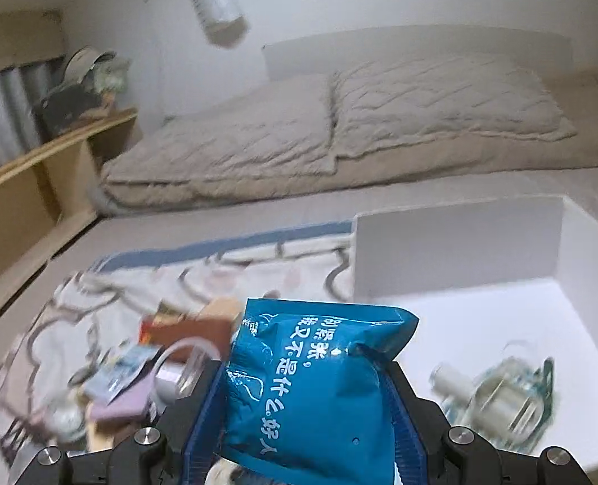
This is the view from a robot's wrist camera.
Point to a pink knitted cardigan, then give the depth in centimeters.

not in view

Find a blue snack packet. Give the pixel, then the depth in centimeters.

(312, 394), 9 centimetres

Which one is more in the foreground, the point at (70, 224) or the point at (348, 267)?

the point at (348, 267)

